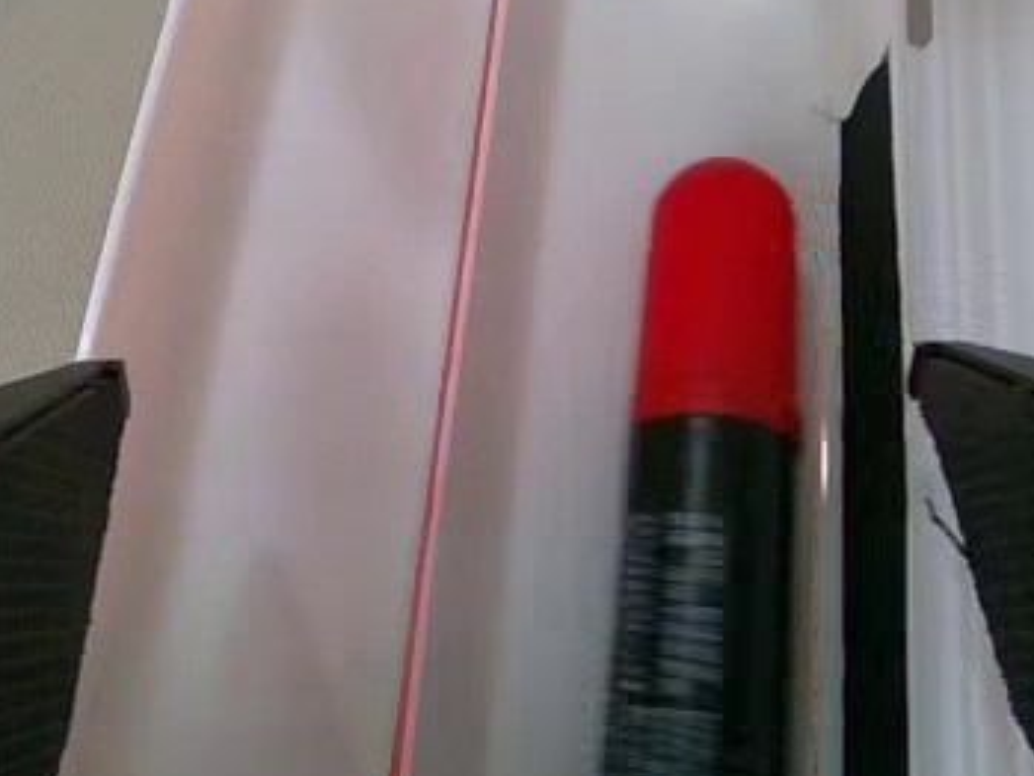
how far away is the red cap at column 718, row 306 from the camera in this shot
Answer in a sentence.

In camera coordinates, the red cap at column 718, row 306 has a depth of 12.9 centimeters.

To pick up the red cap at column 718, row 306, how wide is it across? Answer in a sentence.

Side to side, the width of the red cap at column 718, row 306 is about 1.7 centimeters.

